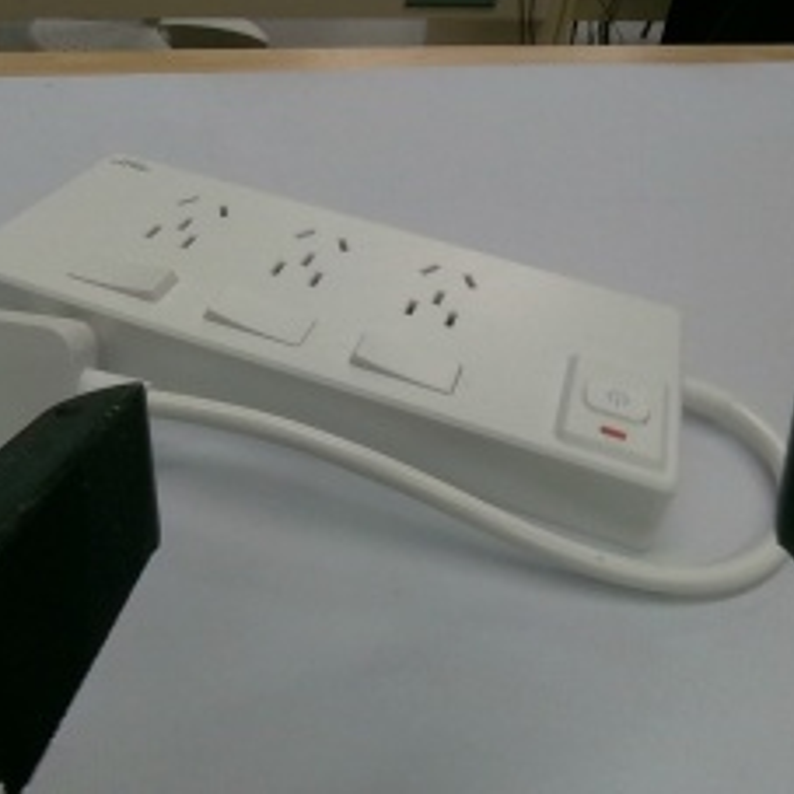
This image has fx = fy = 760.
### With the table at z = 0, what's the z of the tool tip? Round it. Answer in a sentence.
To bring its tips level with the table, the hand must descend 3 inches.

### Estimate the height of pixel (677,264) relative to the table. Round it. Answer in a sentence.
Measured up from the table, pixel (677,264) is at 0 inches.

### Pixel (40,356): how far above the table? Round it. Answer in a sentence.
Measured up from the table, pixel (40,356) is at 1 inch.

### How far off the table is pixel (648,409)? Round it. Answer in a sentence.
Pixel (648,409) is 1 inch above the table.

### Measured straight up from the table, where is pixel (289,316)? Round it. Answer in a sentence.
Pixel (289,316) is 1 inch above the table.

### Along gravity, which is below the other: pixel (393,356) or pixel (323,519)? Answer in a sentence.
Of pixel (393,356) and pixel (323,519), pixel (323,519) is lower.

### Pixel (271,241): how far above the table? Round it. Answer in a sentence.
Pixel (271,241) is 1 inch above the table.

